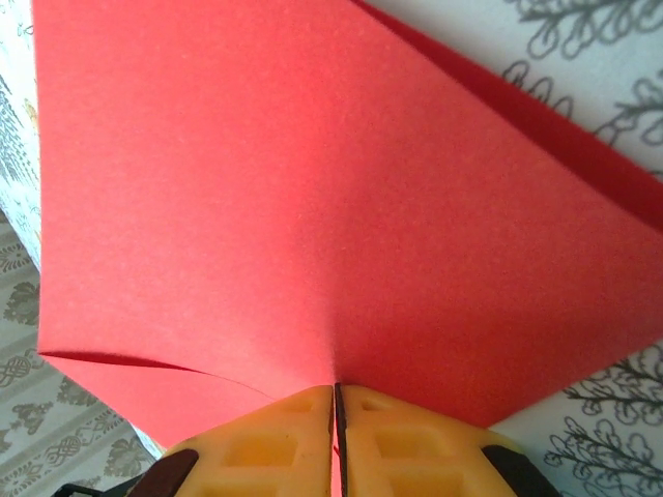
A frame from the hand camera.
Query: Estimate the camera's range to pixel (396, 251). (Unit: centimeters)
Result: 6.1
